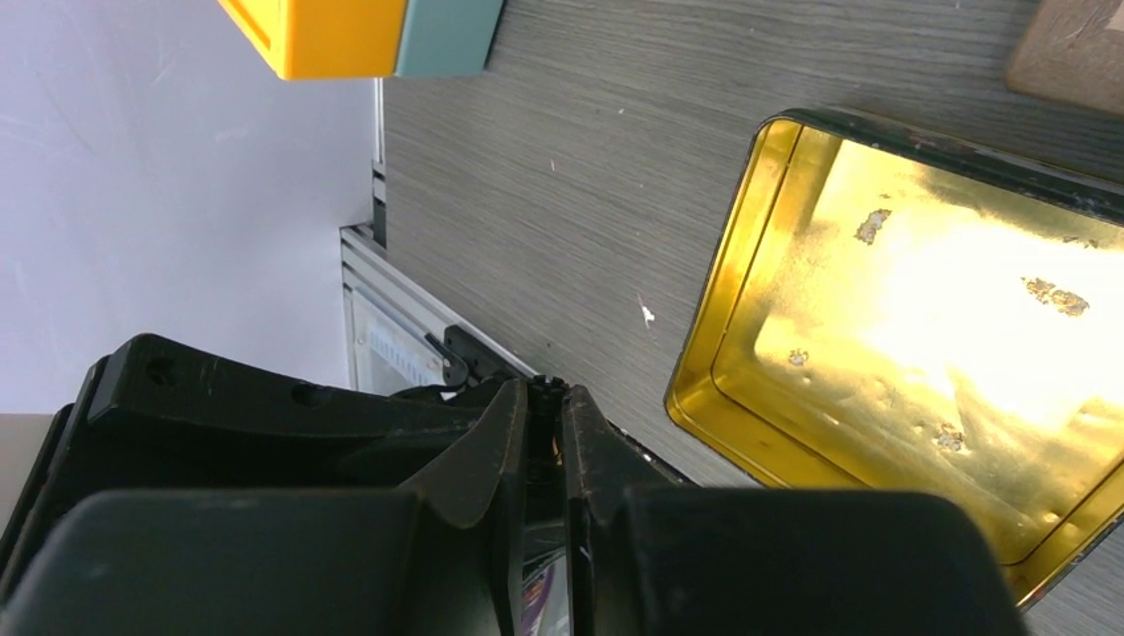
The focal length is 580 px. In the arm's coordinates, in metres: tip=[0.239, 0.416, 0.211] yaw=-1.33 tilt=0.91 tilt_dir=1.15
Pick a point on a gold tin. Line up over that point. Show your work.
Gold tin: pixel (903, 351)
Going straight down, the gripper lands at: (833, 261)
Offset right in the image: about 0.037 m
Offset up in the image: about -0.037 m
Image right, in the arm's axes = (cos(yaw), sin(yaw)) = (cos(-1.33), sin(-1.33)) = (0.238, -0.971)
Image up, in the arm's axes = (-sin(yaw), cos(yaw)) = (0.971, 0.238)
Move = offset right * image right + offset up * image up = 0.037 * (0.238, -0.971) + (-0.037) * (0.971, 0.238) = (-0.027, -0.045) m
Goal = tip + move = (0.239, 0.416) + (-0.027, -0.045) = (0.212, 0.371) m
Length of the move = sqrt((-0.027)^2 + (-0.045)^2) = 0.052 m
Already lined up (within 0.02 m)? 0.052 >= 0.02, so no
